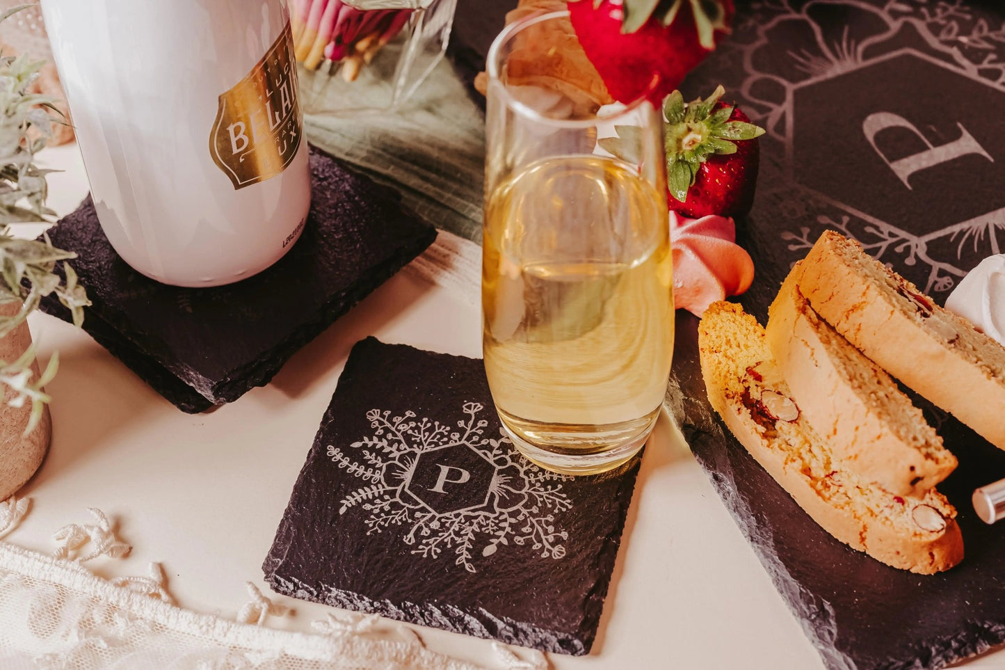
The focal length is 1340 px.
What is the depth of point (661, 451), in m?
0.42
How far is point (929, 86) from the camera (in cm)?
55.0
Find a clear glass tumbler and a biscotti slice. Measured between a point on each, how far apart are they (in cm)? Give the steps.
Clear glass tumbler: at (574, 261), depth ≈ 36.7 cm
Biscotti slice: at (813, 457), depth ≈ 39.8 cm
Offset in the image plane ≈ 9.2 cm
Depth offset = 39.8 - 36.7 = 3.1 cm
Straight-line distance = sqrt(offset in the image plane^2 + depth offset^2) = sqrt(9.2^2 + 3.1^2) = 9.7 cm
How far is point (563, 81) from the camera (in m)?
0.39
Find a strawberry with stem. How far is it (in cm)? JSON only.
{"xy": [702, 155], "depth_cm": 45.4}
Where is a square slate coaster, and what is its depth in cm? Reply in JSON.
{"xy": [253, 307], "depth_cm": 43.3}
